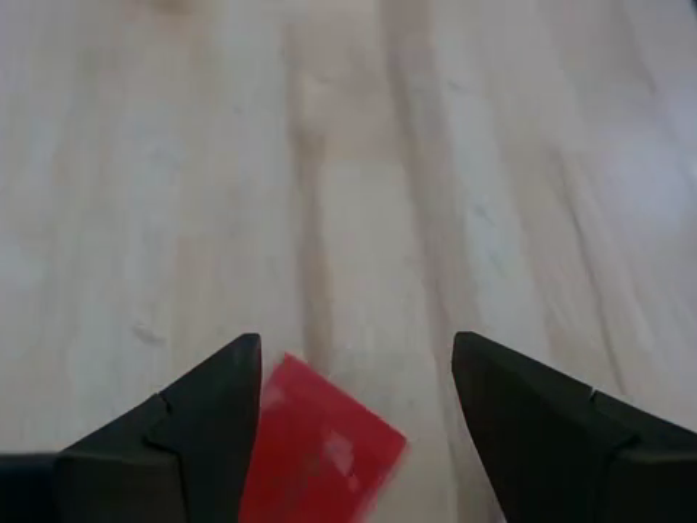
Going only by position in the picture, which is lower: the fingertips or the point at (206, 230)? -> In the picture, the fingertips appear lower than the point at (206, 230).
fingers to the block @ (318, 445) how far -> About 3.8 cm straight-line.
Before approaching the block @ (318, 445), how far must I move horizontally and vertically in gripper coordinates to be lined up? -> Shift 0.8 cm left and 3.6 cm down.
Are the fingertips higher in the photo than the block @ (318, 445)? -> Yes.
